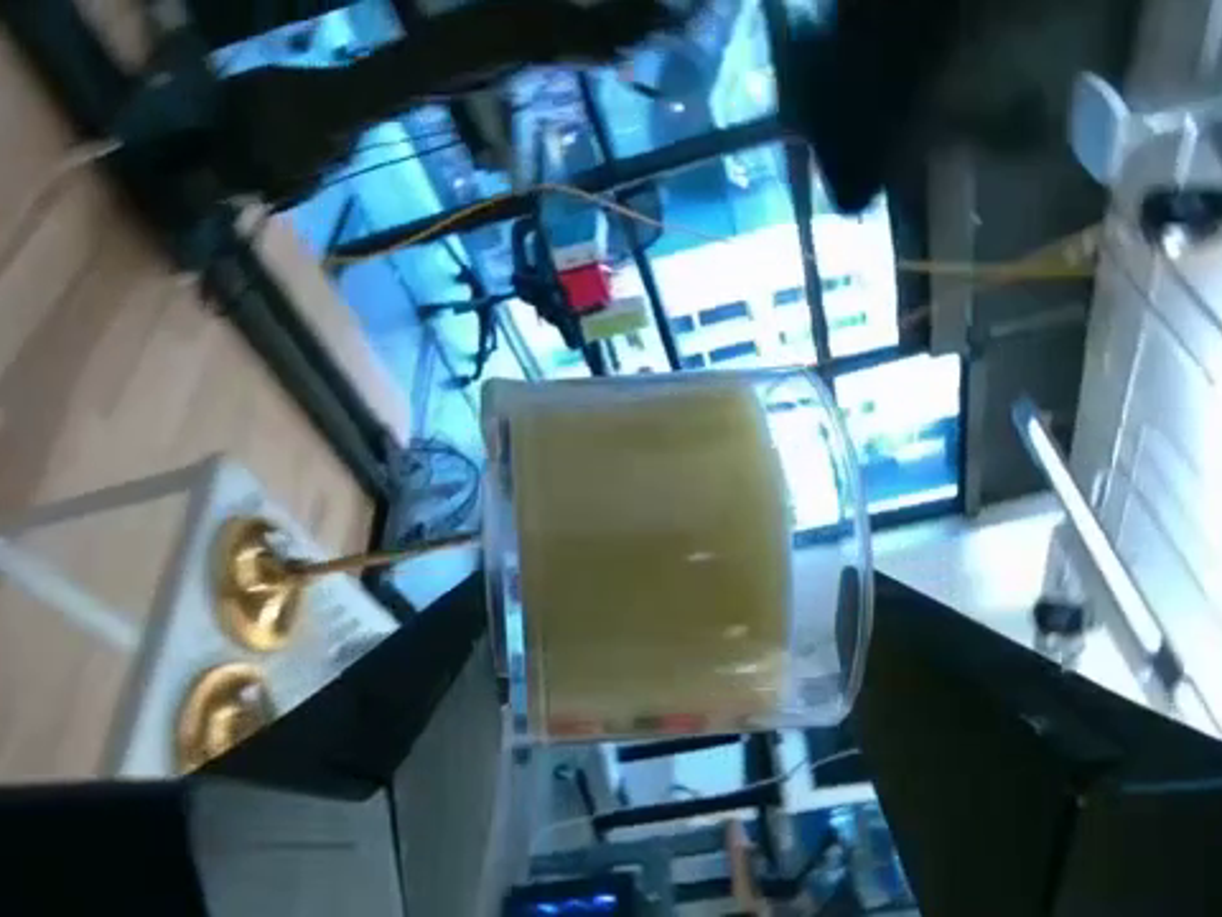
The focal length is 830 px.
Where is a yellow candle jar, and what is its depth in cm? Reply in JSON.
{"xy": [675, 607], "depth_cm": 9.7}
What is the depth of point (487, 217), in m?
2.634
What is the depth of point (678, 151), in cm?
396.9
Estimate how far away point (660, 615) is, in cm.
9.7
